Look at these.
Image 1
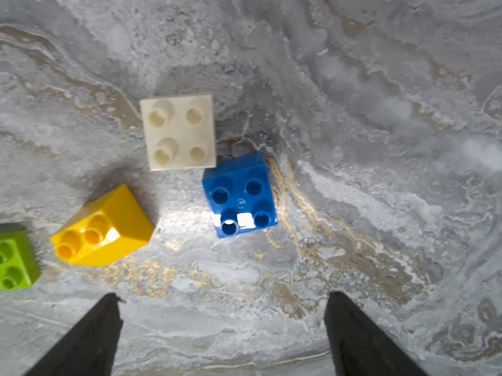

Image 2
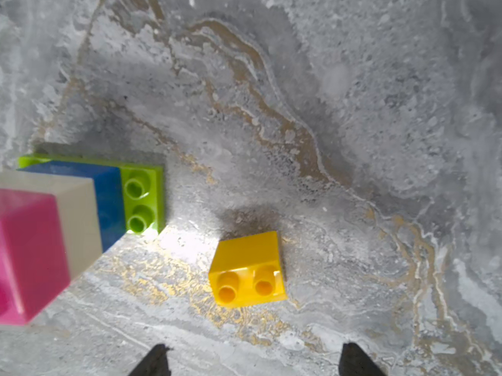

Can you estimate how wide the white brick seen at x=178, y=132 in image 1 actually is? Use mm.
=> About 32 mm
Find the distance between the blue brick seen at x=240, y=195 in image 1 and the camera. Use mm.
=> About 126 mm
